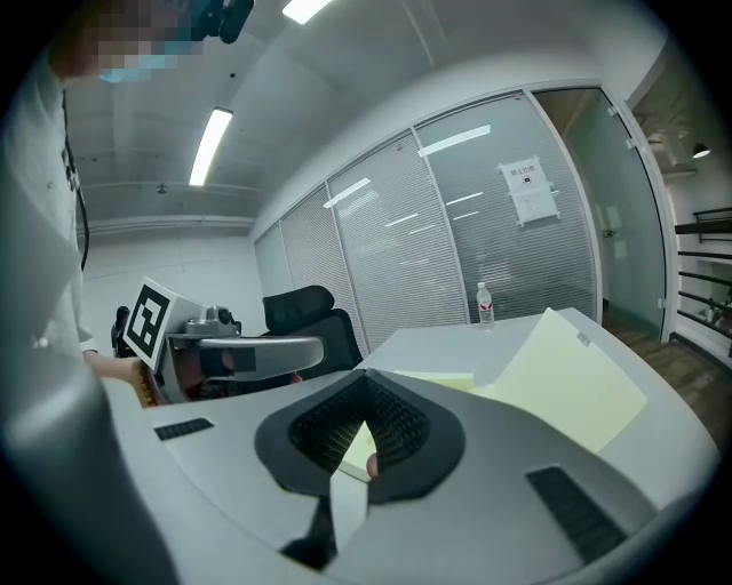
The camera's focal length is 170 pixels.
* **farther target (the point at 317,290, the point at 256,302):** point at 256,302
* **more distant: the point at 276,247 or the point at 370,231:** point at 276,247
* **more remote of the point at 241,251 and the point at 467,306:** point at 241,251
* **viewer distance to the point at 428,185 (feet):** 4.1
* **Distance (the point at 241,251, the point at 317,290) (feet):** 9.5
